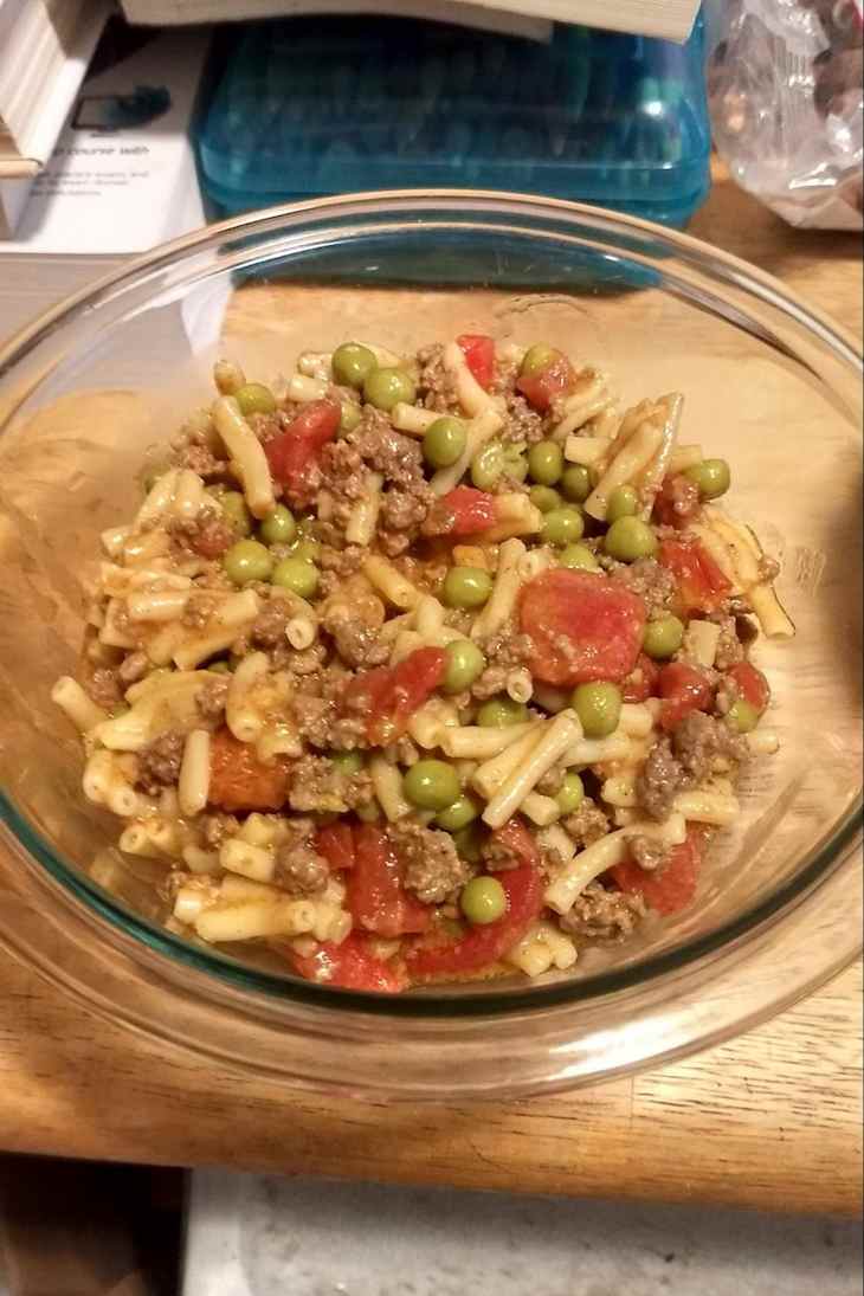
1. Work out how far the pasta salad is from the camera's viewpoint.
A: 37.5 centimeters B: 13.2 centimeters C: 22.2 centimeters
A
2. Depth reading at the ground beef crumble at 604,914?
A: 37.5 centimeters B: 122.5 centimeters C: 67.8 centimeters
A
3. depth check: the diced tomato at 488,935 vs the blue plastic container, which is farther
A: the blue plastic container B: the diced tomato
A
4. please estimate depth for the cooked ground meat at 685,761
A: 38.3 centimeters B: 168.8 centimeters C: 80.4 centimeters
A
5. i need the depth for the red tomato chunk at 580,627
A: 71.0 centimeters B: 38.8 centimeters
B
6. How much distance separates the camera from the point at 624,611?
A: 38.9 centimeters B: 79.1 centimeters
A
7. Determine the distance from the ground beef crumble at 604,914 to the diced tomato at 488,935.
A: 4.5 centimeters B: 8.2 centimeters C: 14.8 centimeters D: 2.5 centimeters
D
